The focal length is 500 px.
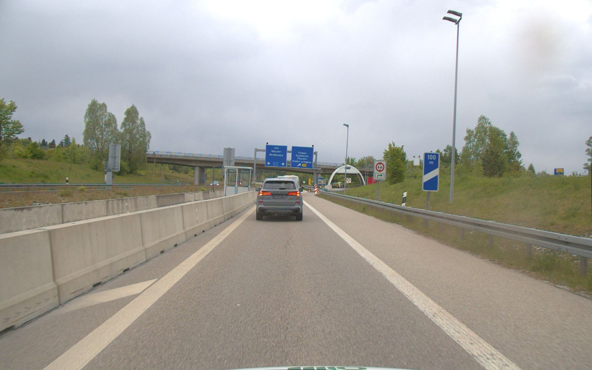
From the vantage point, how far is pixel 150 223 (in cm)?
1013

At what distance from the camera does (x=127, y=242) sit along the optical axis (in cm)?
870

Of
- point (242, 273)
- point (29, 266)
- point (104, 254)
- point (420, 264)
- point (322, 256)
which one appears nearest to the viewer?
point (29, 266)

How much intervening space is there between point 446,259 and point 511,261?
4.22ft

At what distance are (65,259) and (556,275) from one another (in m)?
7.91

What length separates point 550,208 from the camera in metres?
19.0

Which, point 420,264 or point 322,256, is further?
point 322,256

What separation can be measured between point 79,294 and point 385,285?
4399 millimetres

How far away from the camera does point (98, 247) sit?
7.43 meters

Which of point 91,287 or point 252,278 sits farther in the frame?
point 252,278

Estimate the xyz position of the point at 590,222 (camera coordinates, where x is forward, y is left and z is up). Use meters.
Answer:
(15.41, -8.98, -1.19)

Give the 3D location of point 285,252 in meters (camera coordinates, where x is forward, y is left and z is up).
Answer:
(11.29, 0.34, -1.51)

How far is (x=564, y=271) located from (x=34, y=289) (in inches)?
328

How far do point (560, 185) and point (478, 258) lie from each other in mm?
14442

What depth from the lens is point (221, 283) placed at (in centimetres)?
767

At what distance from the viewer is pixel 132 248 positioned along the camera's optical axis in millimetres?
8875

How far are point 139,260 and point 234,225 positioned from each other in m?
9.17

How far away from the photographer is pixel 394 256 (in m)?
10.8

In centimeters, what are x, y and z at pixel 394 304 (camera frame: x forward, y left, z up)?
(658, -124, -154)

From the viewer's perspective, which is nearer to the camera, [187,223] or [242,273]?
[242,273]

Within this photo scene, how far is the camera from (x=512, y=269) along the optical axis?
946 centimetres

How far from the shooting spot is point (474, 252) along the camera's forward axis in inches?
469

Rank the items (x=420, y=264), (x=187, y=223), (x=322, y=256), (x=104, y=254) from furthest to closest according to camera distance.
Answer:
1. (x=187, y=223)
2. (x=322, y=256)
3. (x=420, y=264)
4. (x=104, y=254)
